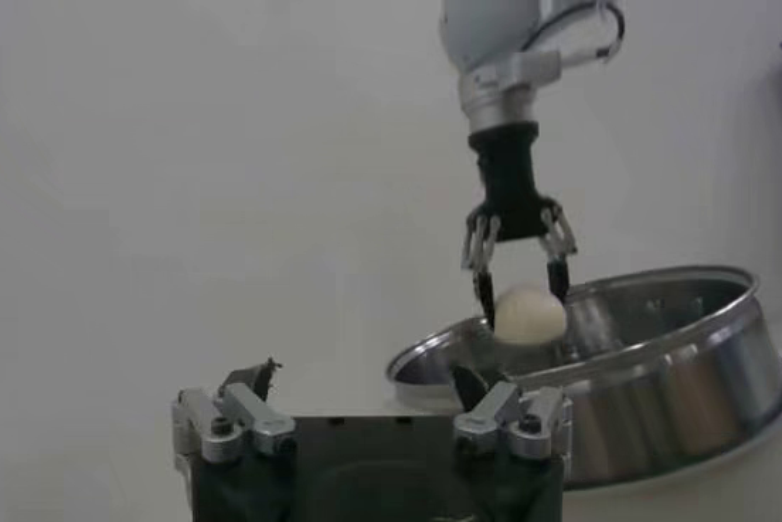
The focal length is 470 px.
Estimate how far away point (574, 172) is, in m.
0.769
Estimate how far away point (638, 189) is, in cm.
79.8
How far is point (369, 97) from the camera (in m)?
0.677
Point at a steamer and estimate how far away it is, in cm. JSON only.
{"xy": [676, 372], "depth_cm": 26.5}
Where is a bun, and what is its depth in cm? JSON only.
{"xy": [530, 315], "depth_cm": 42.6}
